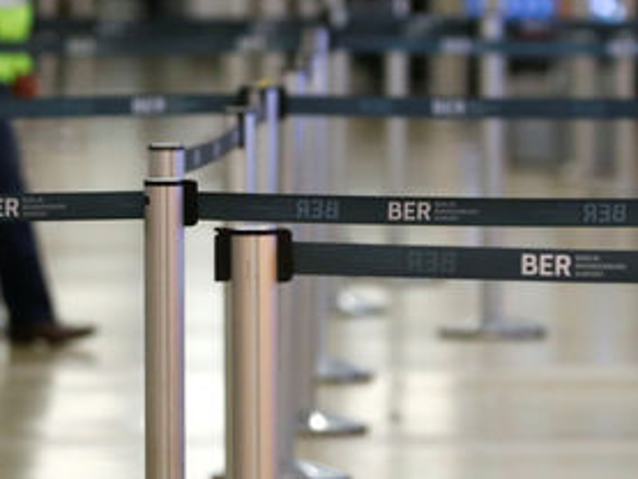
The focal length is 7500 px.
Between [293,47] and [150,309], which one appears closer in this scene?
[150,309]

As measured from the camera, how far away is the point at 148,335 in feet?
40.0

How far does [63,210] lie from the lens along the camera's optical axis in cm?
1268

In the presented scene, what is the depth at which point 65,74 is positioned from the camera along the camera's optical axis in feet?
175

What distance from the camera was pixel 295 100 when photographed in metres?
18.5

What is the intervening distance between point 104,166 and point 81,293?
11.2m

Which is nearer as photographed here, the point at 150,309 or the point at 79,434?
the point at 150,309

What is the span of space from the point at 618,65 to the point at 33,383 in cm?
1229

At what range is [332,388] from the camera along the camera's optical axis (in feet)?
76.0

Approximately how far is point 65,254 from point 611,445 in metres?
11.0

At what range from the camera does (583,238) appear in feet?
91.6

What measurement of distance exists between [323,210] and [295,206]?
15 cm

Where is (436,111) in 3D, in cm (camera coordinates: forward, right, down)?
(1882, 29, -32)

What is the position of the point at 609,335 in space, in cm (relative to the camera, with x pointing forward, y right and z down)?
(2589, 100, 33)

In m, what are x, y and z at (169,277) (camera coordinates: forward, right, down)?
(12.03, -0.24, 0.06)

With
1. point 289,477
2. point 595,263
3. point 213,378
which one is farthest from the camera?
point 213,378

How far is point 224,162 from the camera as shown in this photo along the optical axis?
117ft

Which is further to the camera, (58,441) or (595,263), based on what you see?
(58,441)

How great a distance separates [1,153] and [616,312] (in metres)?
3.58

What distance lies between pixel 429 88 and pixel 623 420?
28.9 meters

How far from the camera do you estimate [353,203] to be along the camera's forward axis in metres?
12.4

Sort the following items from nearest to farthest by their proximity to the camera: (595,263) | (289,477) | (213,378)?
(595,263), (289,477), (213,378)

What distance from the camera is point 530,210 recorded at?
12241 millimetres
